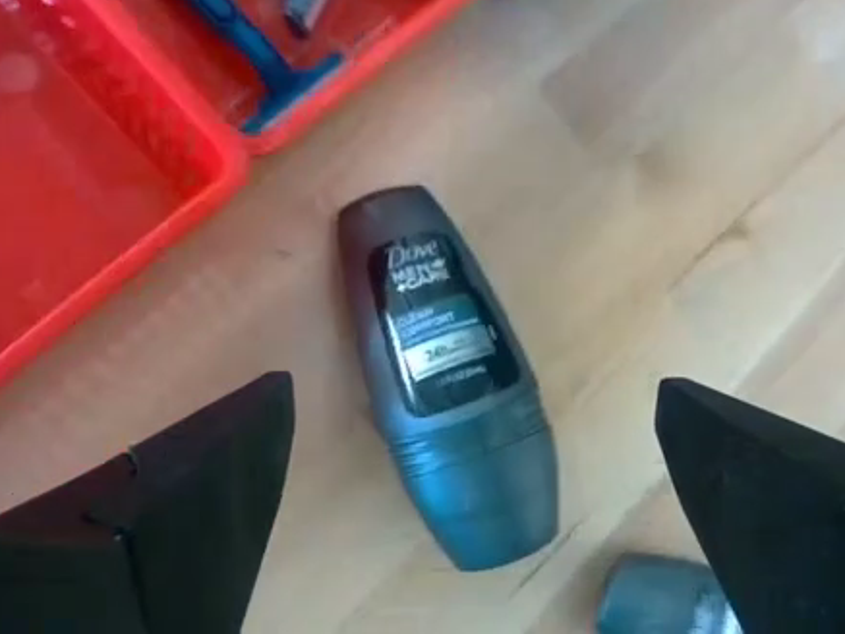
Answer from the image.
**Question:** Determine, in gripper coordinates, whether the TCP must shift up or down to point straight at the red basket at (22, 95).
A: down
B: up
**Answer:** B

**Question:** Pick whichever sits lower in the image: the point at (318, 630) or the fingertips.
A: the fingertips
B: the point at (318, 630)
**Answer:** B

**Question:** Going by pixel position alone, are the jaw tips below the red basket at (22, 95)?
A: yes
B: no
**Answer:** A

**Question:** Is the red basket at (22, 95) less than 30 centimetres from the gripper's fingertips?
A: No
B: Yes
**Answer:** B

